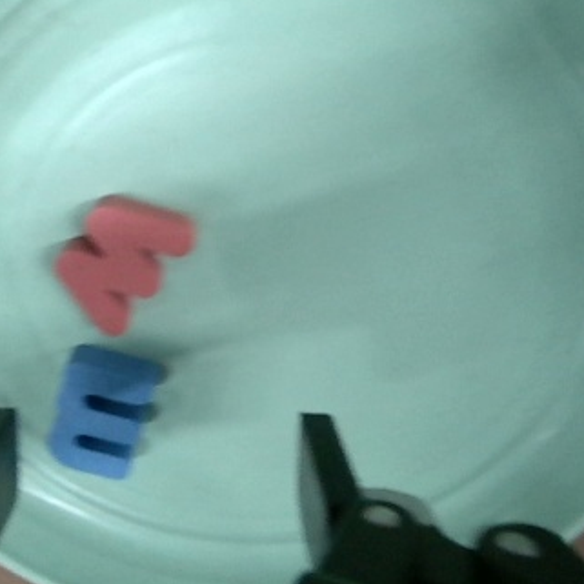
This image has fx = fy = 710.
### How much do the fingers need to go left or right to get in line with the green plate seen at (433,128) in m?
My estimate is 0.063 m right.

### Range to the green plate in m?
Depth: 0.160 m.

